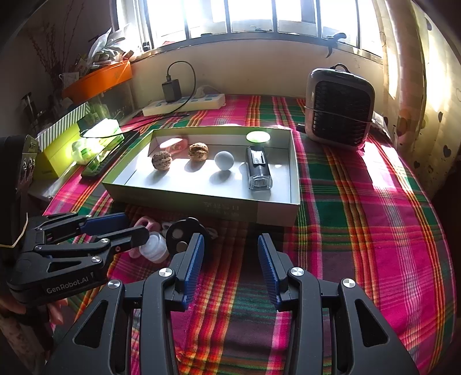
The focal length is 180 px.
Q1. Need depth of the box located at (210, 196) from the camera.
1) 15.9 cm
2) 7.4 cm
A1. 1

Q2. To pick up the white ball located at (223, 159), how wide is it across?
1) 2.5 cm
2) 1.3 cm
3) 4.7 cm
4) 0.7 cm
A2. 1

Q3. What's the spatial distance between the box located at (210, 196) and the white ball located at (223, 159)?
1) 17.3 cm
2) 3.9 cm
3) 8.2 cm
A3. 3

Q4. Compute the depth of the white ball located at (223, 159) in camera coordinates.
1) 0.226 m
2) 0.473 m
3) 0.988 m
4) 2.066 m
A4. 1

